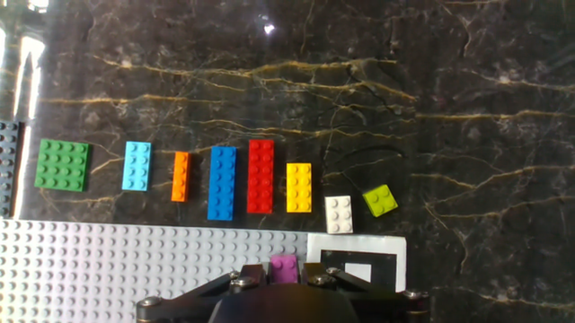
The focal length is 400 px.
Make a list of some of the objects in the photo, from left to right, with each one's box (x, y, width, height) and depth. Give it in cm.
gray lego baseplate: [0, 221, 307, 102]; 26.8 cm
gray lego baseplate: [0, 121, 19, 98]; 27.2 cm
lime green lego brick: [35, 139, 55, 53]; 27.1 cm
blue lego brick: [122, 141, 30, 50]; 27.0 cm
yellow lego brick: [172, 152, 18, 50]; 26.4 cm
blue lego brick: [208, 146, 28, 75]; 26.4 cm
red lego brick: [247, 140, 27, 74]; 26.4 cm
yellow lego brick: [287, 163, 25, 50]; 26.6 cm
white lego brick: [306, 233, 101, 59]; 26.8 cm
white lego brick: [325, 196, 28, 38]; 26.5 cm
white lego brick: [344, 263, 28, 20]; 26.7 cm
lime green lego brick: [363, 185, 35, 32]; 26.5 cm

